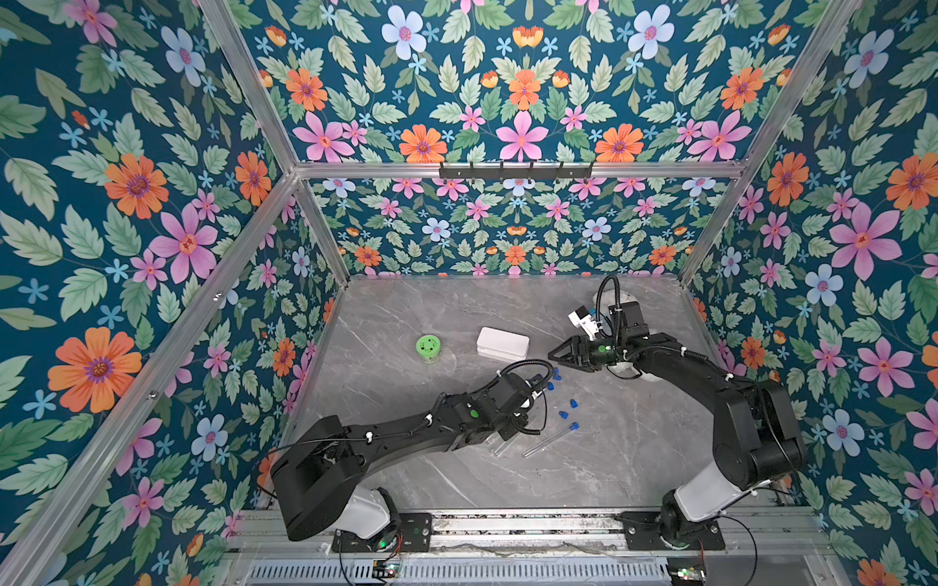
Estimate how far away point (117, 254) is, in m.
0.537
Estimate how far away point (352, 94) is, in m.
0.816
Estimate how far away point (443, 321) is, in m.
1.117
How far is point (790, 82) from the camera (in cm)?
79.0
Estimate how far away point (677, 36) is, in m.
0.732
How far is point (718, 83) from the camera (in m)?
0.804
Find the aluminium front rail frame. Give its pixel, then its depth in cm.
(815, 536), 75.6 cm
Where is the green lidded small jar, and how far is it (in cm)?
(428, 346), 99.3 cm
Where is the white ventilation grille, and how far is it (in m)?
(539, 571), 0.714 m
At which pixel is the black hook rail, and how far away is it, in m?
(561, 171), 0.934 m
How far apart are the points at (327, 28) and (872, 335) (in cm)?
120.1
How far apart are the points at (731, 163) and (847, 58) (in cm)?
27.5
